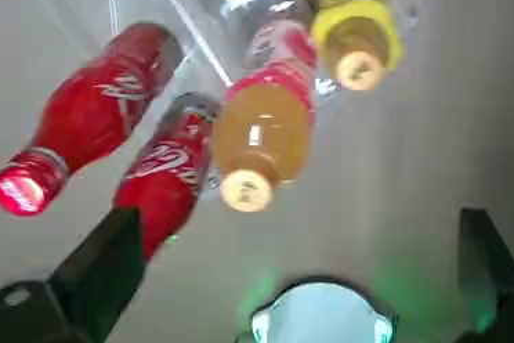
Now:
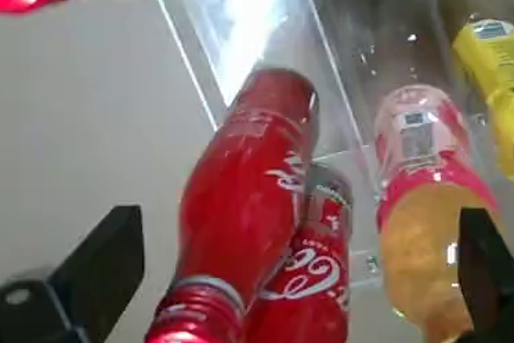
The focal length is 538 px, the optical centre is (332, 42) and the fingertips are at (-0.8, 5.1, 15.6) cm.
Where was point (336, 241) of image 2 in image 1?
[191, 140]
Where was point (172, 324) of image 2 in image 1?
[9, 172]
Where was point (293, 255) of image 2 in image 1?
[151, 150]
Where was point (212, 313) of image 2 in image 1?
[39, 167]
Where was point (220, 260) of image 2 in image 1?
[53, 139]
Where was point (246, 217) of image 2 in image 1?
[77, 114]
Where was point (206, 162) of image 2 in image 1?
[60, 87]
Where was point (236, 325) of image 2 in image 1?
[56, 176]
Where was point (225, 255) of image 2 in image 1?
[57, 136]
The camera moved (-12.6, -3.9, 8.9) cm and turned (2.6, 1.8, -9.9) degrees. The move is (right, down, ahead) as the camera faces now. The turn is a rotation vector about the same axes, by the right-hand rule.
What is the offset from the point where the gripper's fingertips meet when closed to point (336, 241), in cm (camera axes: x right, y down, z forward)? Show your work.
In image 1: (191, 140)
Lens distortion: small
With the camera's turn undone = (191, 140) rotated by (-2.6, -1.8, 9.9) degrees = (154, 139)
Disparity in x = 154 - 336 = -182 px
Pixels from centre = 154 - 332 = -178 px
Depth = (focal length * move right - pixels from centre * move ahead) / disparity = (538 * (-12.6) - (-178) * 8.9) / (-182) = (-6778.8 - (-1584.2)) / (-182) = -5194.6 / (-182) = 28.5 cm
Right of the camera = (x - centre x) * depth / focal length = (336 - 332) * 28.5 / 538 = 0.2 cm
Down from the camera = (y - centre y) * depth / focal length = (241 - 42) * 28.5 / 538 = 10.5 cm
Offset = (right, down, depth) - fingertips = (0.2, 10.5, 28.5) - (-0.8, 5.1, 15.6) = (1.0, 5.4, 12.9) cm
Between the fingers? no
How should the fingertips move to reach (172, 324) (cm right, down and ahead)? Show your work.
In image 1: (9, 172)
Lens distortion: small
With the camera's turn undone = (9, 172) rotated by (-2.6, -1.8, 9.9) degrees = (-38, 140)
Disparity in x = -38 - 172 = -210 px
Pixels from centre = -38 - 332 = -370 px
Depth = (focal length * move right - pixels from centre * move ahead) / disparity = (538 * (-12.6) - (-370) * 8.9) / (-210) = (-6778.8 - (-3293)) / (-210) = -3485.8 / (-210) = 16.6 cm
Right of the camera = (x - centre x) * depth / focal length = (172 - 332) * 16.6 / 538 = -4.9 cm
Down from the camera = (y - centre y) * depth / focal length = (324 - 42) * 16.6 / 538 = 8.7 cm
Offset = (right, down, depth) - fingertips = (-4.9, 8.7, 16.6) - (-0.8, 5.1, 15.6) = (-4.1, 3.6, 1.0) cm
Between the fingers? no
